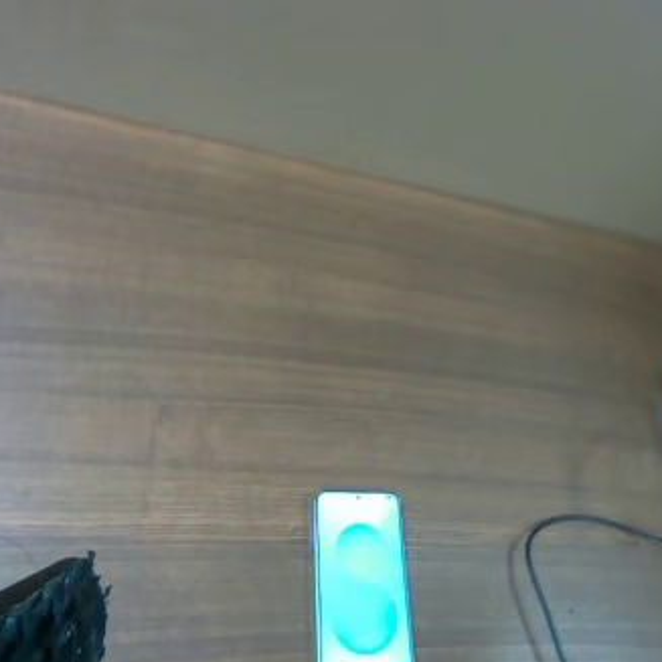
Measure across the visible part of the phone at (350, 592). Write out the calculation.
Physical size ≈ 7.1 cm
Opposite edges: (315, 594), (408, 590)
Size in the image = √((408 − 315)² + (594 − 590)²) = 93 px
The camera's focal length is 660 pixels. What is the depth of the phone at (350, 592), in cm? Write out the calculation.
Distance = focal length × physical size / size in the image = 660 × 7.1 / 93 = 50.4 cm
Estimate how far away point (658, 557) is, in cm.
62.1
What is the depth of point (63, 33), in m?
0.53
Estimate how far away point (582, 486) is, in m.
0.62
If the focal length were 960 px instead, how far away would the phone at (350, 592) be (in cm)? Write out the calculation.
Distance = focal length × physical size / size in the image = 960 × 7.1 / 93 = 73.3 cm
